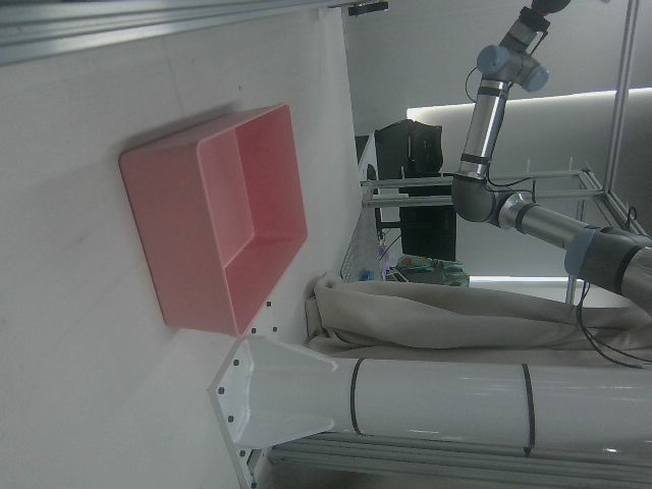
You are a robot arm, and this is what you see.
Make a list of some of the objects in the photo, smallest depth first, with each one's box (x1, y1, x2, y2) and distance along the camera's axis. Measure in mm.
pink plastic bin: [120, 105, 307, 335], 727 mm
beige cloth: [306, 274, 652, 366], 1097 mm

